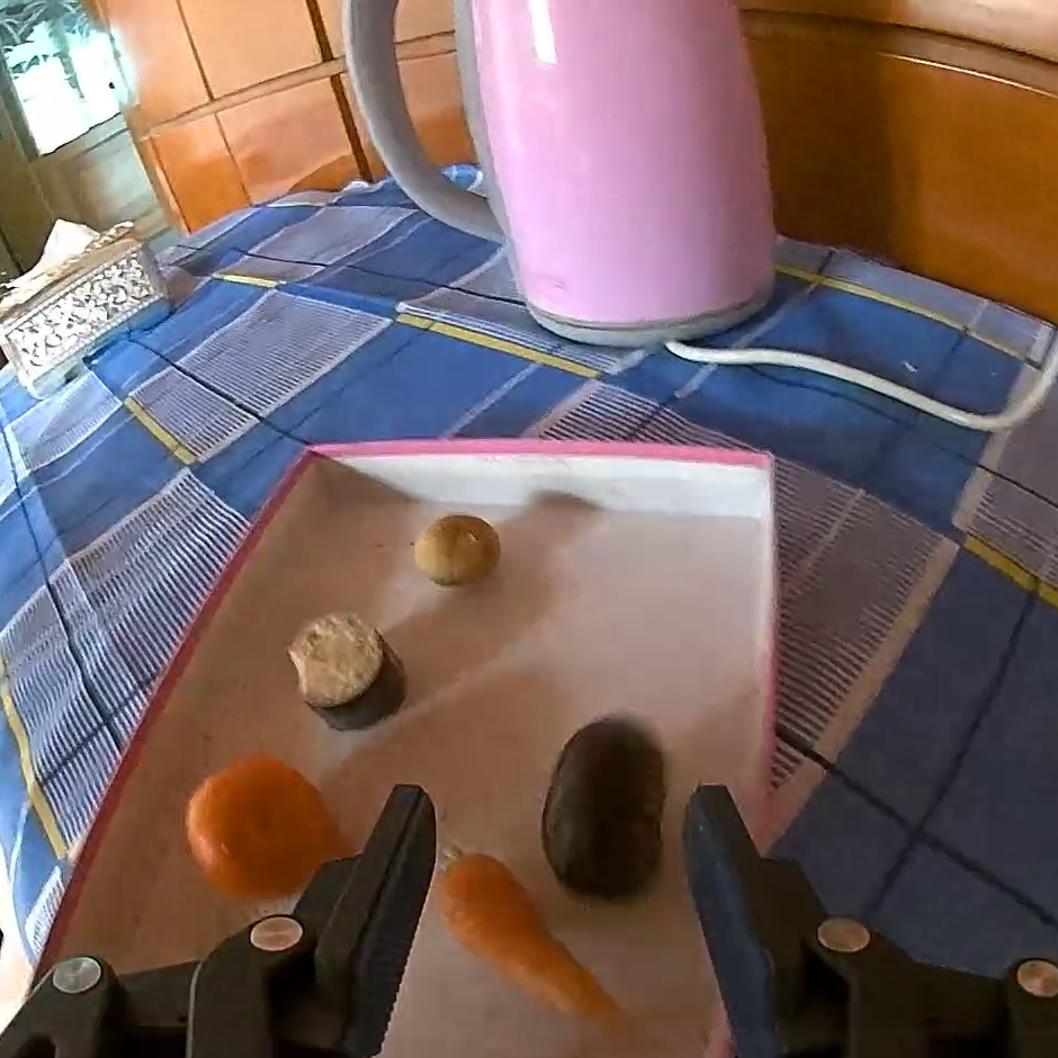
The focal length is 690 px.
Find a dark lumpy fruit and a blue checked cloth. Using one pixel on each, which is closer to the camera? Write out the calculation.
Dark lumpy fruit: at (607, 794), depth ≈ 16.3 cm
Blue checked cloth: at (1032, 630), depth ≈ 19.8 cm
Depths: 16.3 < 19.8
Answer: dark lumpy fruit
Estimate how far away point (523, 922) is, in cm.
15.2
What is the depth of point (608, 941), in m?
0.163
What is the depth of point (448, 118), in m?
0.543
